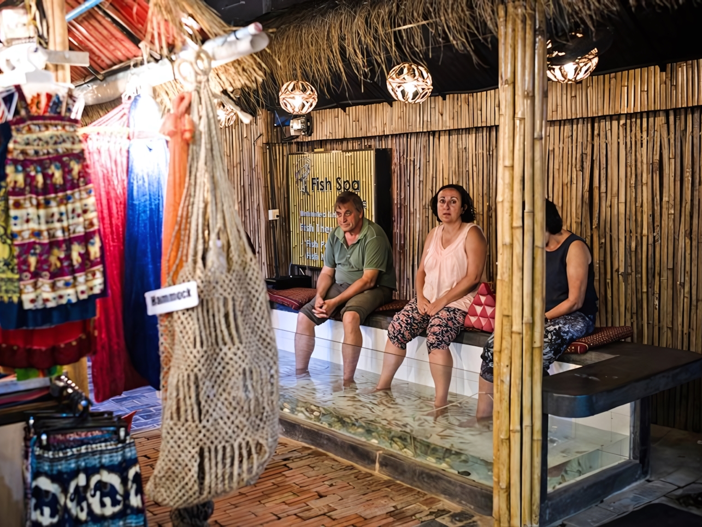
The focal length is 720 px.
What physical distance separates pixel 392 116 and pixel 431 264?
1.72 metres

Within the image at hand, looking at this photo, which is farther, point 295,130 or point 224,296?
point 295,130

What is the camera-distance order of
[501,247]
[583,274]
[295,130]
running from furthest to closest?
[295,130], [583,274], [501,247]

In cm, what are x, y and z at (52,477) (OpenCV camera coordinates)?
(-82, 59, 200)

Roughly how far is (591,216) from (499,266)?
2109 mm

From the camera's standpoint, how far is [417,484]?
12.3ft

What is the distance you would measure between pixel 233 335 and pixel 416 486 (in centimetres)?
208

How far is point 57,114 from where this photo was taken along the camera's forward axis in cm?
211

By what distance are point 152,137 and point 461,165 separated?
3595mm

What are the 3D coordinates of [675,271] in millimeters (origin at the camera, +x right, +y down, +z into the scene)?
(2068, 54, 4602)

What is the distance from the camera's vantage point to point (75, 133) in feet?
6.94

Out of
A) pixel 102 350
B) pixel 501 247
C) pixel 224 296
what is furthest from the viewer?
pixel 501 247

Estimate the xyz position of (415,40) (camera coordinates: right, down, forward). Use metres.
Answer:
(0.39, -1.33, 4.32)

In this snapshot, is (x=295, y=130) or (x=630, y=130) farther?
(x=295, y=130)

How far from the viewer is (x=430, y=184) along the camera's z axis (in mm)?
5961

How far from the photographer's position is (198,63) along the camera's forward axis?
7.03ft

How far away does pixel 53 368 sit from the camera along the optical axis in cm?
228

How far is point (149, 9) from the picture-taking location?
88.3 inches

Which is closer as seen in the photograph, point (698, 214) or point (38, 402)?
point (38, 402)

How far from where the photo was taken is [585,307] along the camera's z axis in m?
4.36

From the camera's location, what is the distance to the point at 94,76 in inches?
188

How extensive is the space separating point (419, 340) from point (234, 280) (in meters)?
3.05

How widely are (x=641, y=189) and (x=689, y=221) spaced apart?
366 mm
